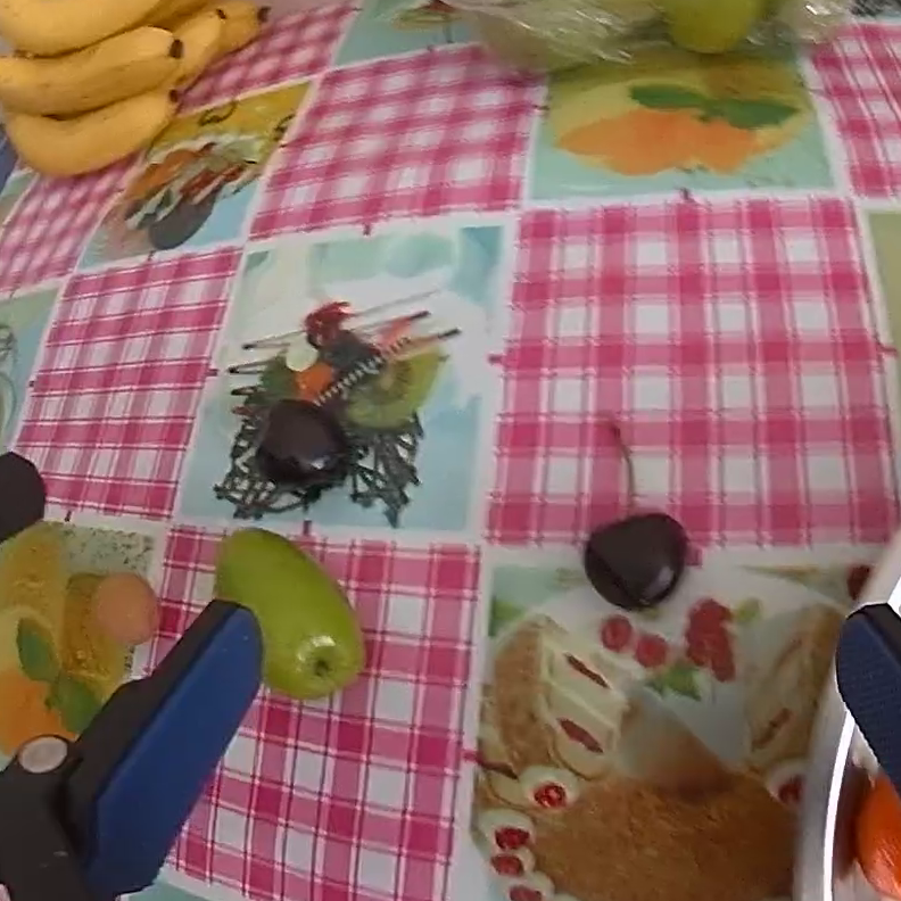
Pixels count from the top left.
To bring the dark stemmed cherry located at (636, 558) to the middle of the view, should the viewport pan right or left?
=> Right.
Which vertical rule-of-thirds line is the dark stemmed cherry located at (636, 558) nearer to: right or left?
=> Right.
